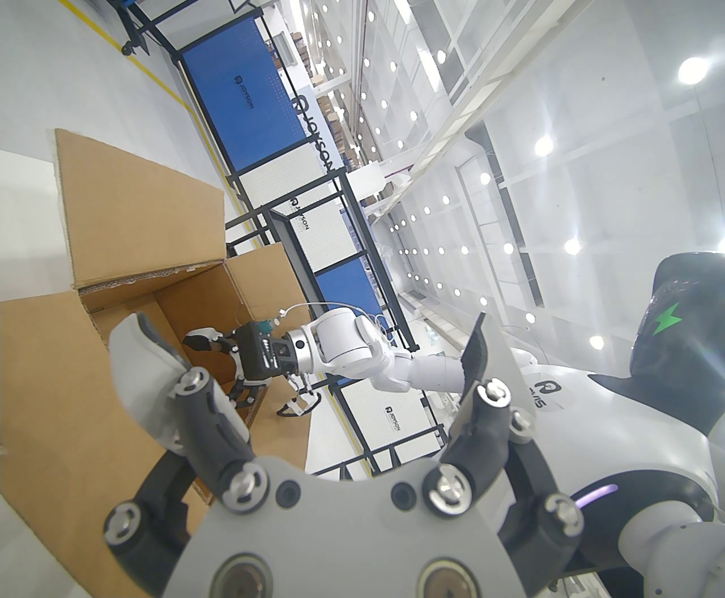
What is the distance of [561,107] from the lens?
365.3 centimetres

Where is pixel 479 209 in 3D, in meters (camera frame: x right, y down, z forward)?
(2.635, -1.877, 5.299)

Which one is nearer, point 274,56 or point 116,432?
point 116,432

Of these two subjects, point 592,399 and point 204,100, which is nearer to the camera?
point 592,399

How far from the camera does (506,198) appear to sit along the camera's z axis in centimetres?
490.7

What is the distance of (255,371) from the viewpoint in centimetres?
31.7

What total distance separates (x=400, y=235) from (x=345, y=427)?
4.594 meters

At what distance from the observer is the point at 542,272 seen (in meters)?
4.737

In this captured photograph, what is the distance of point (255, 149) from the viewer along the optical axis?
3.017 meters

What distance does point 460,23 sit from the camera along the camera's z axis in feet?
12.194

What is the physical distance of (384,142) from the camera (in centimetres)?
584.7

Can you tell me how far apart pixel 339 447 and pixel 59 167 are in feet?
10.746

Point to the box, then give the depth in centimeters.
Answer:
(141, 226), 28.1 centimeters

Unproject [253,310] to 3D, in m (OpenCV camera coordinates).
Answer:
(-0.179, 0.012, 0.520)

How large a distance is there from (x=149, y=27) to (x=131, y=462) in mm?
3622

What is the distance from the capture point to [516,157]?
14.695 ft

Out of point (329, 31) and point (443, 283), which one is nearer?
point (329, 31)

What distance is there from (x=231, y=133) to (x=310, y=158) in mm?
917
